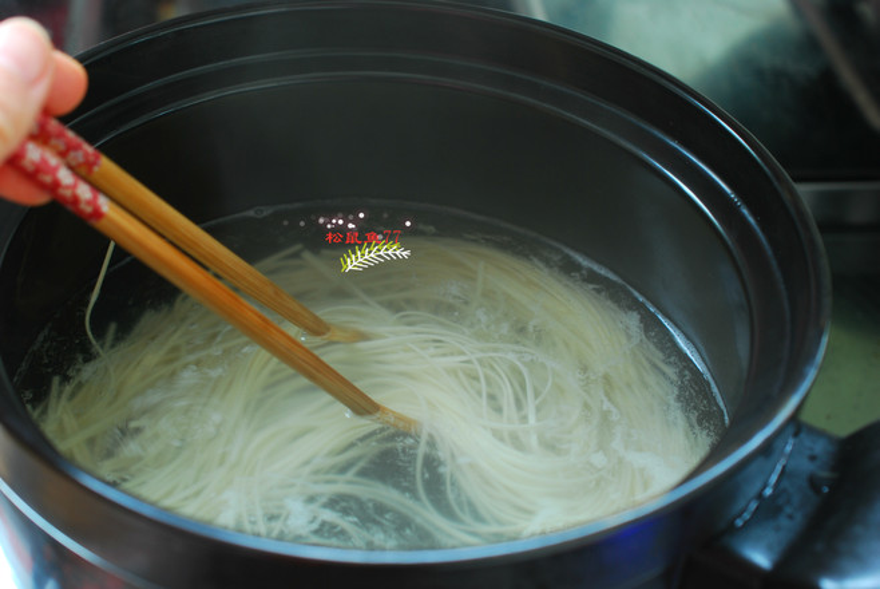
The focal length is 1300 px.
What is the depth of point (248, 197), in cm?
42.6
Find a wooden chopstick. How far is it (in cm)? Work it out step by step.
Location: (194, 280)
Endpoints: (18, 151), (411, 433)
Size in the image = √((411 − 18)² + (433 − 151)²) = 484 px
Physical size ≈ 10.5 cm
Distance from the camera = focal length × physical size / size in the image = 1300 × 10.5 / 484 = 28.2 cm
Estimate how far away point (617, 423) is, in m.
0.374
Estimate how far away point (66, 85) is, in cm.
27.2
